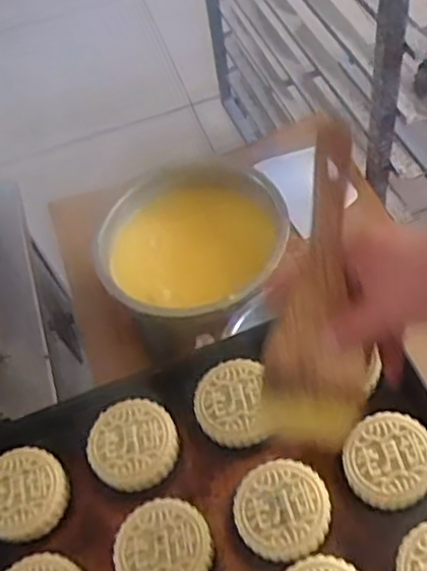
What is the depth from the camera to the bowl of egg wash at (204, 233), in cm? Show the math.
Edge pixels: (96, 241), (288, 241)
Physical size across the view: about 23.0 cm
Apparent size = 288 - 96 = 192 px
Focal length: about 670 px
Distance = focal length * physical size / apparent size = 670 * 23.0 / 192 = 80.3 cm
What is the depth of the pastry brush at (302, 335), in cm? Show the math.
Edge pixels: (343, 122), (279, 443)
Physical size across the view: about 22.4 cm
Apparent size = sqrt((343 - 279)^2 + (443 - 122)^2) = 327 px
Distance = focal length * physical size / apparent size = 670 * 22.4 / 327 = 45.9 cm
